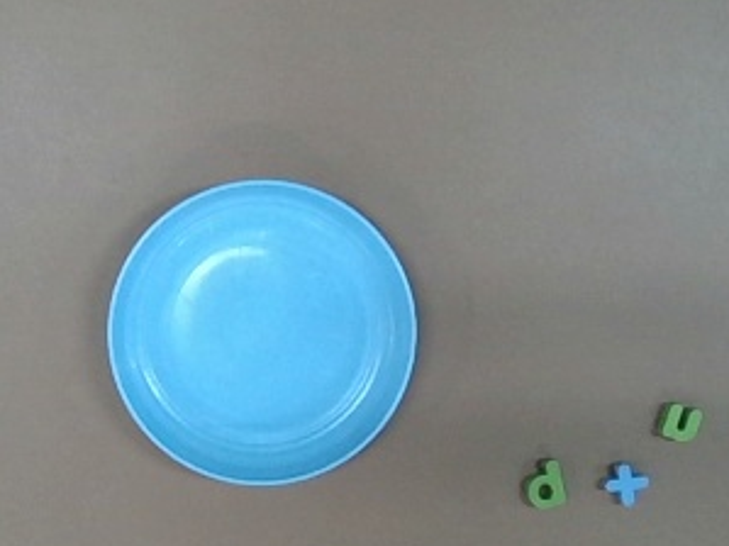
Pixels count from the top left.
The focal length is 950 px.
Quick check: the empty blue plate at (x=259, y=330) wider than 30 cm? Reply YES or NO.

NO

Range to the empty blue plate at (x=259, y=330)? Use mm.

about 630 mm

